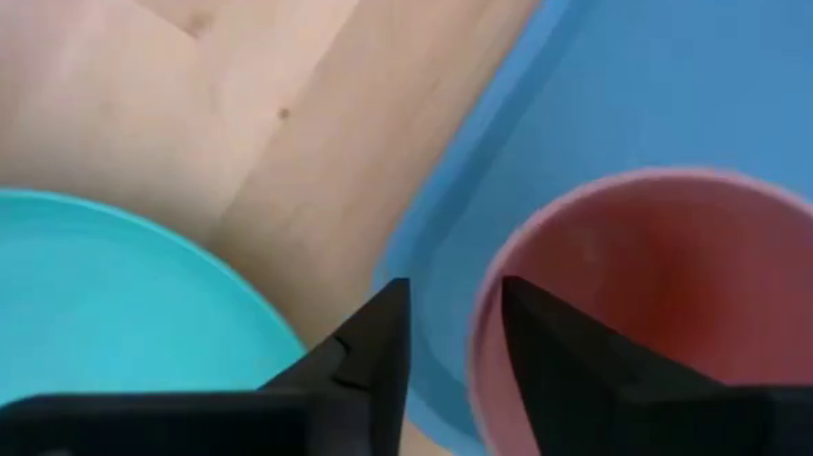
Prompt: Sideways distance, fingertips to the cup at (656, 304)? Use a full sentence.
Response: The left/right displacement of the cup at (656, 304) relative to the tool tip is 0.069 m right.

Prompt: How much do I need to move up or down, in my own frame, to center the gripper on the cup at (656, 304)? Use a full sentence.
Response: On the wrist cam picture, the cup at (656, 304) is away from where the fingers aim, vertically, by 0.021 m down.

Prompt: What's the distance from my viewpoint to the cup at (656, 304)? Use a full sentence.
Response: The cup at (656, 304) is at a depth of 0.142 m.

